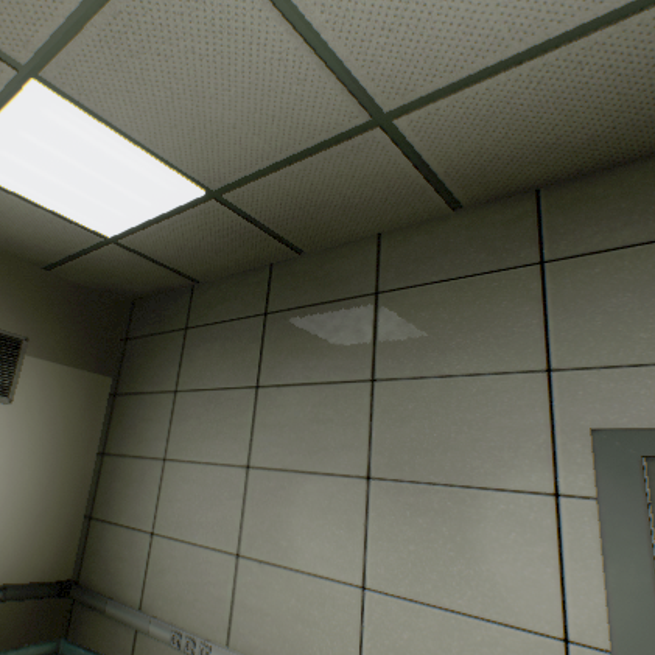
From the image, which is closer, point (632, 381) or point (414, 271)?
point (632, 381)

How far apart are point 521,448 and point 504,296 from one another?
2.22 feet

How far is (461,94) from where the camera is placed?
6.26 feet

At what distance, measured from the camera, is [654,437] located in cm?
192

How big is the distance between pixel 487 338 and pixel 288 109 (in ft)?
4.35

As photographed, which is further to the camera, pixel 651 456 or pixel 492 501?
pixel 492 501

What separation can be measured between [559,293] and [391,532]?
1.29 m

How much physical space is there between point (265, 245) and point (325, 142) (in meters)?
1.03

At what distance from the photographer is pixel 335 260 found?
9.96 feet

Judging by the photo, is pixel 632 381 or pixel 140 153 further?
pixel 140 153

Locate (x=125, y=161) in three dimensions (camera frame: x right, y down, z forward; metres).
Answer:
(-1.00, -0.82, 2.33)

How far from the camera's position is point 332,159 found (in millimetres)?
2285

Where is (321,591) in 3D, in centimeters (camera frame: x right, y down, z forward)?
(-5, 129, 245)

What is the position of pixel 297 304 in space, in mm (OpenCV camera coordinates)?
(-202, -147, 3105)

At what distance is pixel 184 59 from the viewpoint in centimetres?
176

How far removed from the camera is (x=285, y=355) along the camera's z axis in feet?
9.96

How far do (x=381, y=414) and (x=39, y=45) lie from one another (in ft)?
7.05

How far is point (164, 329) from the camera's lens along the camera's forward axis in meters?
3.86

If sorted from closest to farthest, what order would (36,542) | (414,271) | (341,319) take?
(414,271), (341,319), (36,542)

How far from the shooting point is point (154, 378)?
12.3 feet

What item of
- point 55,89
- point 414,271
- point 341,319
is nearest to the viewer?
point 55,89

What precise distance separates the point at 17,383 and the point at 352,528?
8.73 ft

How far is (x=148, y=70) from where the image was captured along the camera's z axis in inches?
71.0
